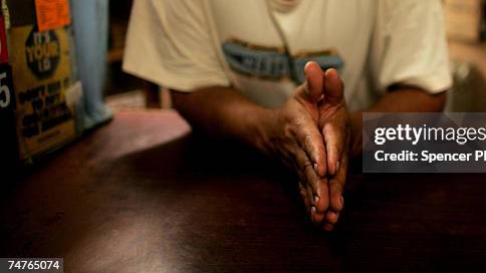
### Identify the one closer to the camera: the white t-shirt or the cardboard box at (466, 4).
The white t-shirt, it seems.

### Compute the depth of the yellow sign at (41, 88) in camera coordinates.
About 4.2ft.

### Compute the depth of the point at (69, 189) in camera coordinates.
The camera is 3.9ft from the point at (69, 189).

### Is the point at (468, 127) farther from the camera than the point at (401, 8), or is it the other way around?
The point at (401, 8), it's more distant.

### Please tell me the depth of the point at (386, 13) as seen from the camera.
The camera is 4.9ft from the point at (386, 13).

